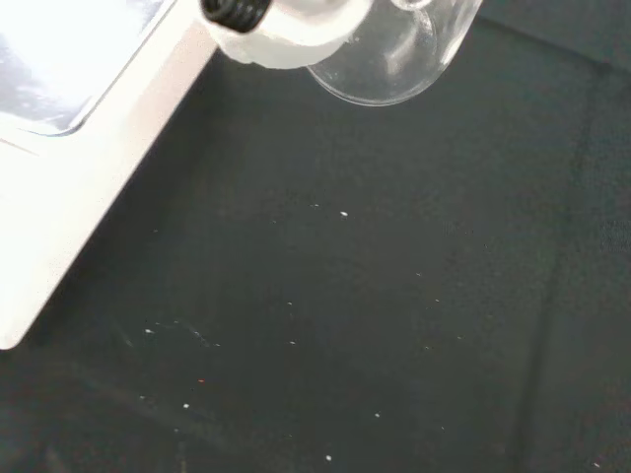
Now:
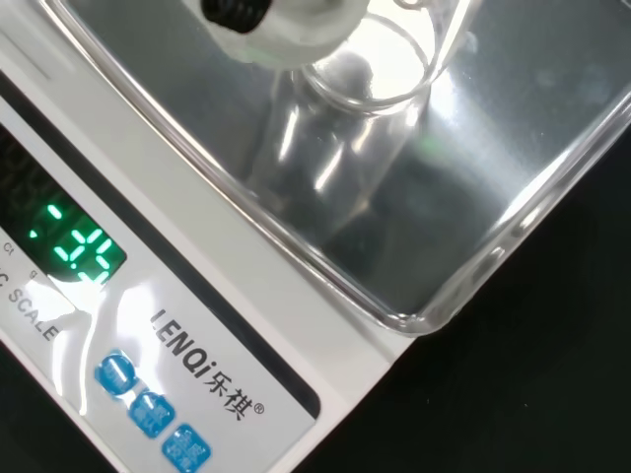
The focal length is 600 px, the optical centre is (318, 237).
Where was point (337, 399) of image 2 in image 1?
[45, 200]
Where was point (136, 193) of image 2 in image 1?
out of view
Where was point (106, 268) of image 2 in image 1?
out of view
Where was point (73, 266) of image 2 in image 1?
out of view
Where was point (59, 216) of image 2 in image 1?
out of view
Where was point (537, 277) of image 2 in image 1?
[209, 138]
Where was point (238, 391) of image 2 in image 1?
out of view
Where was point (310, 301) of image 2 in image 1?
[11, 153]
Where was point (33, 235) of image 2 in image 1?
out of view
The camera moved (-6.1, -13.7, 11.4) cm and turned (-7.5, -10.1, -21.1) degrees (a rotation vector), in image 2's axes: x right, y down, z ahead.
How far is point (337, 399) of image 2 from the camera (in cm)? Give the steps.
In image 1: (45, 200)
Lens distortion: small
Corrected for the turn = (45, 200) rotated by (7.5, 10.1, 21.1) degrees = (201, 51)
Parallax in y = 51 - 399 = -348 px
Pixels from centre = 51 - 237 = -186 px
Depth = (focal length · move down - pixels from centre · move ahead) / parallax = (600 · (-13.7) - (-186) · 11.4) / (-348) = (-8220 - (-2120.4)) / (-348) = -6099.6 / (-348) = 17.5 cm
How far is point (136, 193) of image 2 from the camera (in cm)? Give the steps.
In image 1: out of view, so can't triangulate
Depth ≈ 18.8 cm
